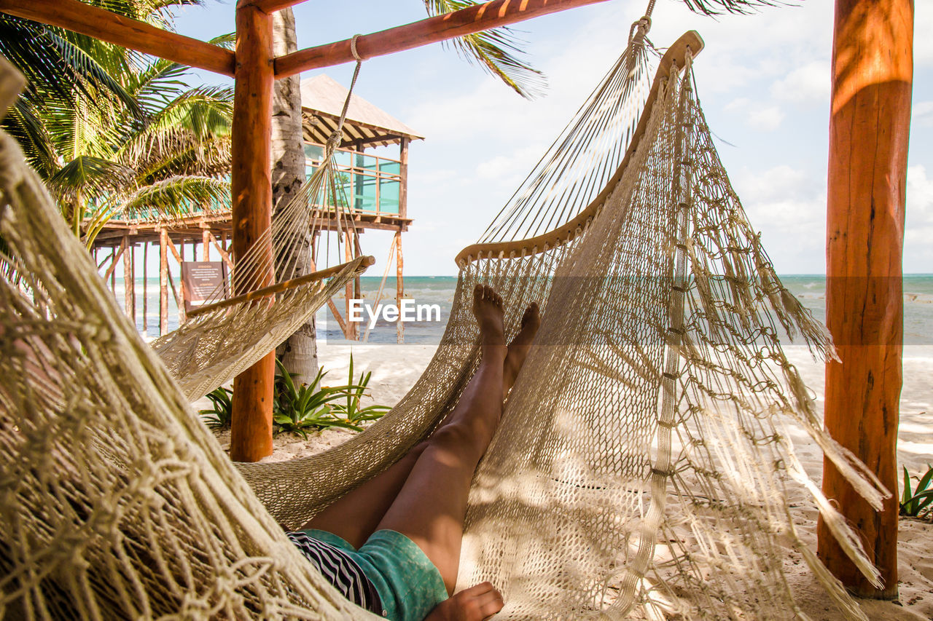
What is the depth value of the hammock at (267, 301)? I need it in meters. approx. 2.81 metres
